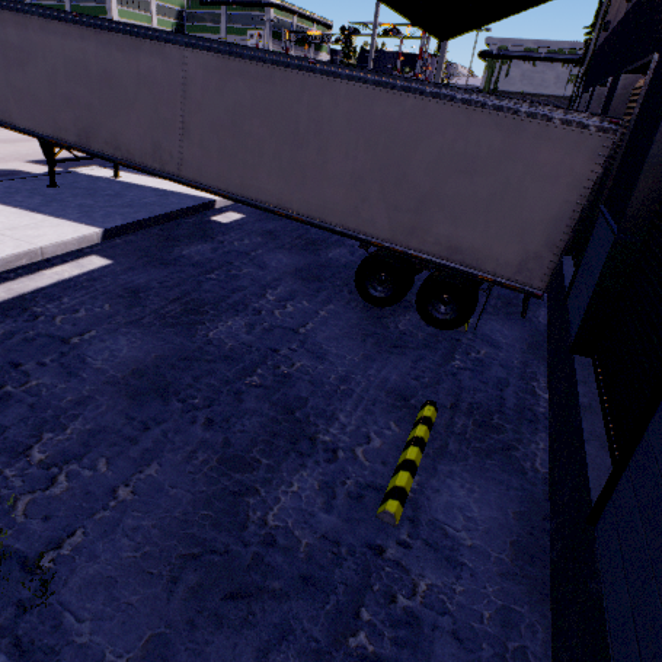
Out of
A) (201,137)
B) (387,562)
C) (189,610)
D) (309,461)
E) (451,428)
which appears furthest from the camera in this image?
(201,137)

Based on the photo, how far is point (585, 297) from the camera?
6.37 meters

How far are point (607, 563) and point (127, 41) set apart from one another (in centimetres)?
1114

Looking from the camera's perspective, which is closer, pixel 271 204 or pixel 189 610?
pixel 189 610

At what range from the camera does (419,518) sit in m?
5.02

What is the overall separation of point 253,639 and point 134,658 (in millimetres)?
876

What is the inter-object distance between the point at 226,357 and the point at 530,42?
66.4 metres

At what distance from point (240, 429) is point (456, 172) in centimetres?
541

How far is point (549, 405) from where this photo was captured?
6.73 metres

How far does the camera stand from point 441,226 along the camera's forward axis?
8.22m

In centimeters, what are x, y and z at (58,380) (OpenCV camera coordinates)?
(-348, 62, 575)

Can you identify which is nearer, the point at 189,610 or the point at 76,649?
the point at 76,649

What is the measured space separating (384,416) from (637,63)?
6.58 metres

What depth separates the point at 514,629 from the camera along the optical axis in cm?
420

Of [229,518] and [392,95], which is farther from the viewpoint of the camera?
[392,95]

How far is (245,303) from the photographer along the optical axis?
852 cm

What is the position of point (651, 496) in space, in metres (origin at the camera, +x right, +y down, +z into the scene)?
(1.83, 0.95, 2.84)

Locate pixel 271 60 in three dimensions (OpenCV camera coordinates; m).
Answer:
(-1.09, -4.86, 8.13)

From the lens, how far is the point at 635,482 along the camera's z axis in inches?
123

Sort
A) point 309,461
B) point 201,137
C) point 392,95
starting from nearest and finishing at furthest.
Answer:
point 309,461
point 392,95
point 201,137

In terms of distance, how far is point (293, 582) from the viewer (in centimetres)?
413

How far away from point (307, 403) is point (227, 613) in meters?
2.89

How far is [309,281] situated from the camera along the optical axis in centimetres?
992
